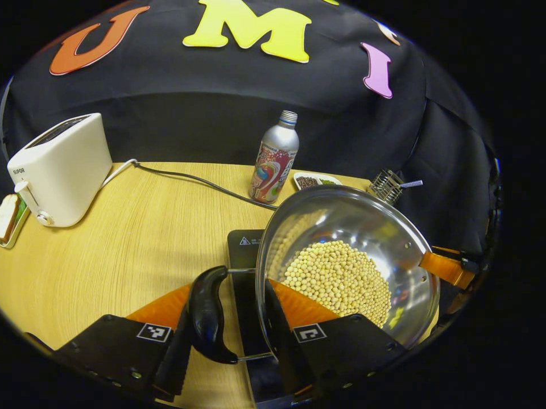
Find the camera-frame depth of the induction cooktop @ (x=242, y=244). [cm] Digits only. 20.1
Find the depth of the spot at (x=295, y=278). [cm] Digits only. 18.4
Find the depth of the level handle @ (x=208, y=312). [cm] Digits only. 8.6
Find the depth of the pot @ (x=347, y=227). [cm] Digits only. 24.6
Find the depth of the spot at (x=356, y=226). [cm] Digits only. 24.7
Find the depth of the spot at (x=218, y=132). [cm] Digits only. 46.0
